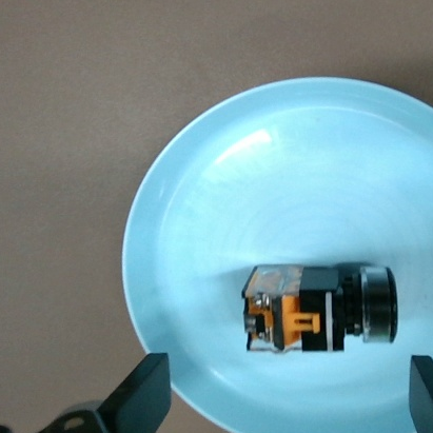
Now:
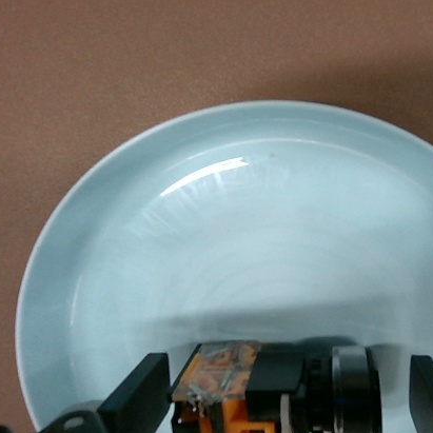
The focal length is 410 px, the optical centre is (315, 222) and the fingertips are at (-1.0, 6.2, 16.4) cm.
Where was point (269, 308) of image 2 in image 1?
[311, 238]
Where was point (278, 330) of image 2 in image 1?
[317, 255]
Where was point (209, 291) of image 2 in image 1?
[264, 224]
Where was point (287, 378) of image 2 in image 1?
[329, 281]
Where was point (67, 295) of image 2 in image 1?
[156, 226]
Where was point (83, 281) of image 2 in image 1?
[168, 216]
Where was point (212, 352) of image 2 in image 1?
[266, 271]
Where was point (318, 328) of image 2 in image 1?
[348, 255]
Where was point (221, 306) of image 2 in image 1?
[274, 236]
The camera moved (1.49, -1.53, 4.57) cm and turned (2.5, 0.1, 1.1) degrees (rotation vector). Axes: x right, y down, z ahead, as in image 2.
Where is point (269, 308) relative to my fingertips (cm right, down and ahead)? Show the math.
In image 1: (311, 238)
Lens distortion: small
Corrected for the turn = (311, 238) rotated by (-2.5, -0.1, -1.1) degrees = (311, 256)
Shift in y = 256 − 308 = -52 px
Pixels from centre = 256 − 222 = 34 px
Depth = (focal length × move down − pixels from centre × move ahead) / shift = (410 × (-1.53) − 34 × 4.57) / (-52) = (-627.3 − 155.38) / (-52) = -782.68 / (-52) = 15.1 cm
Right of the camera = (x − centre x) × depth / focal length = (269 − 315) × 15.1 / 410 = -1.7 cm
Down from the camera = (y − centre y) × depth / focal length = (308 − 222) × 15.1 / 410 = 3.2 cm
From the fingertips = (right, down, depth) − fingertips = (-1.7, 3.2, 15.1) − (-1.0, 6.2, 16.4) = (-0.7, -3.0, -1.3) cm
Would closing now pinch that exact spot? no
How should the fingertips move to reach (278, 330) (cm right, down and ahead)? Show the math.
In image 1: (317, 255)
Lens distortion: small
Corrected for the turn = (317, 255) rotated by (-2.5, -0.1, -1.1) degrees = (317, 273)
Shift in y = 273 − 330 = -57 px
Pixels from centre = 273 − 222 = 51 px
Depth = (focal length × move down − pixels from centre × move ahead) / shift = (410 × (-1.53) − 51 × 4.57) / (-57) = (-627.3 − 233.07) / (-57) = -860.37 / (-57) = 15.1 cm
Right of the camera = (x − centre x) × depth / focal length = (278 − 315) × 15.1 / 410 = -1.4 cm
Down from the camera = (y − centre y) × depth / focal length = (330 − 222) × 15.1 / 410 = 4.0 cm
From the fingertips = (right, down, depth) − fingertips = (-1.4, 4.0, 15.1) − (-1.0, 6.2, 16.4) = (-0.4, -2.2, -1.3) cm
Would closing now pinch that exact spot? no
